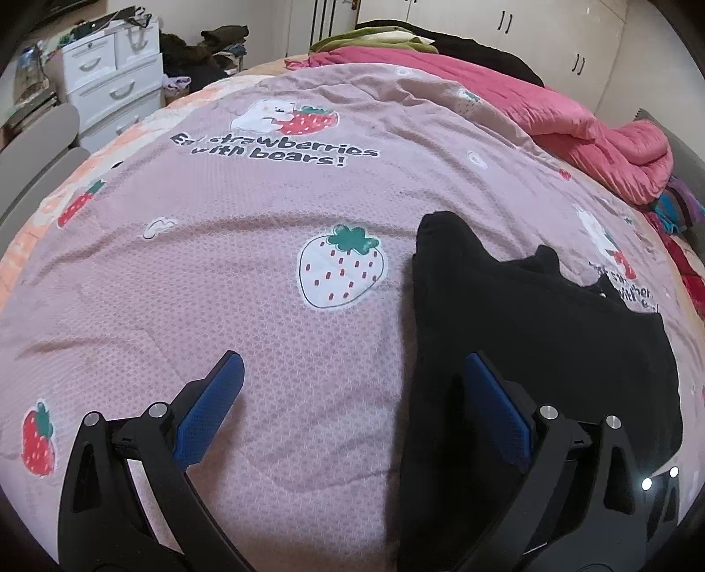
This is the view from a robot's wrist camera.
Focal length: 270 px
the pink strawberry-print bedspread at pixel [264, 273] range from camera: 6.7 inches
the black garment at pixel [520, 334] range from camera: 5.8 inches
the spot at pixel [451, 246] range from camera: 6.4 inches
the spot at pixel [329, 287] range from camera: 6.8 inches
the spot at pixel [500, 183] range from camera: 12.1 inches
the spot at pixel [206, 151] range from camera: 9.9 inches
